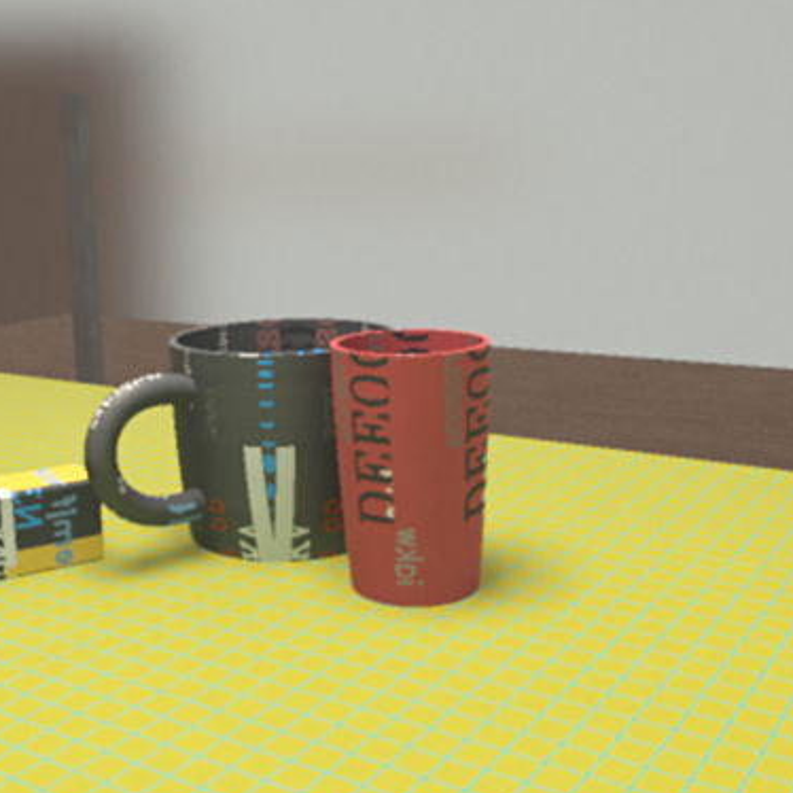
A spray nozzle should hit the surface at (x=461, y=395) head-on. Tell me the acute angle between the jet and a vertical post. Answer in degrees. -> about 88 degrees
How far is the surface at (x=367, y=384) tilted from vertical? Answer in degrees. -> about 1 degree
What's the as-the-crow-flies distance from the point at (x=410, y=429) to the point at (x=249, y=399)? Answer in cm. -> about 6.1 centimetres
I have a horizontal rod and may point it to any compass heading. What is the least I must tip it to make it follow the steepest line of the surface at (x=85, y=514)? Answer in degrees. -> about 90 degrees
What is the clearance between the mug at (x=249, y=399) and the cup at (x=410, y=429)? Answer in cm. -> about 0.6 centimetres
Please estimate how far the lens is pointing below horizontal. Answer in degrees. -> about 12 degrees
